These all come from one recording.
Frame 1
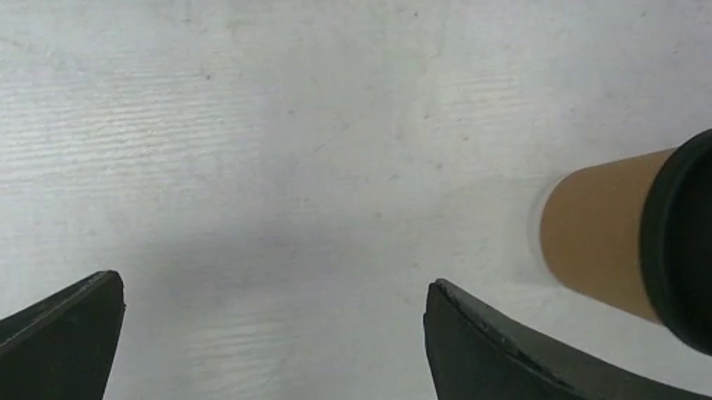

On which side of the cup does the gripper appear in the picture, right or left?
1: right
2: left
2
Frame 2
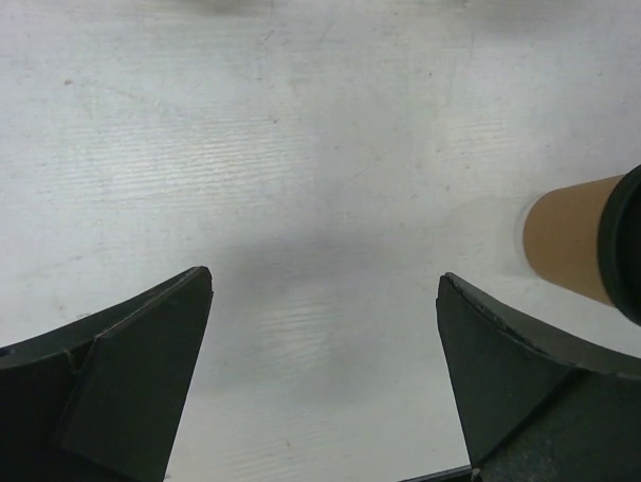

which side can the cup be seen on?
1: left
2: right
2
